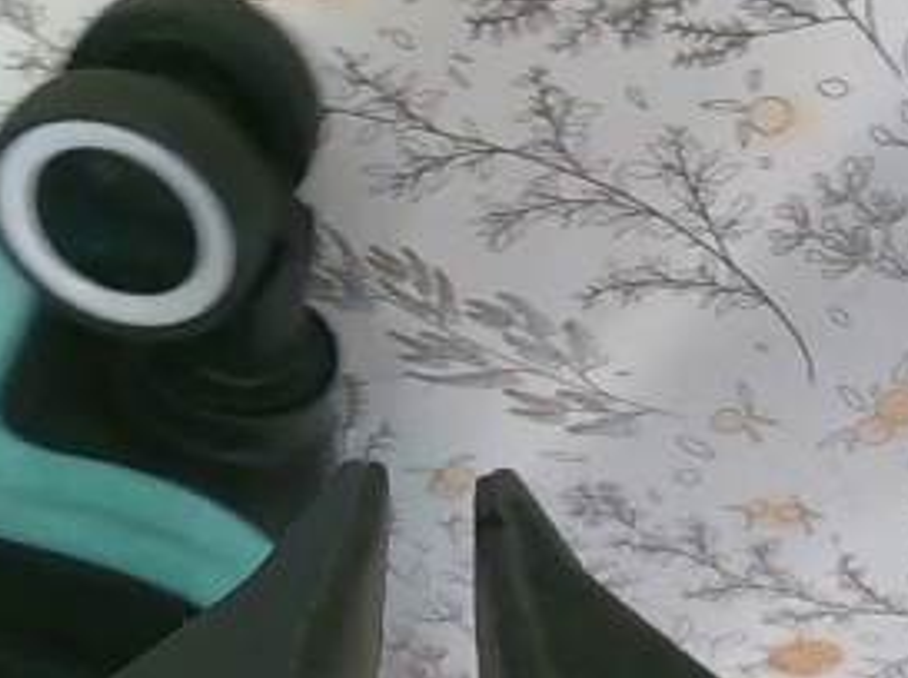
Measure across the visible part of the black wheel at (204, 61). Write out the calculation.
Physical span ≈ 4.7 cm
Edge pixels: (105, 10), (318, 121)
Span in the image = √((318 − 105)² + (121 − 10)²) = 240 px
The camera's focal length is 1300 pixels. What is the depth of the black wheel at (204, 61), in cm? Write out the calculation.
Depth = focal length × physical span / span in the image = 1300 × 4.7 / 240 = 25.5 cm
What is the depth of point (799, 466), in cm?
33.8
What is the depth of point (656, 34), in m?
0.260
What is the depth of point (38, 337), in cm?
25.7
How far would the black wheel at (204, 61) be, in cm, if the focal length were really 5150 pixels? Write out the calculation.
Depth = focal length × physical span / span in the image = 5150 × 4.7 / 240 = 100.9 cm
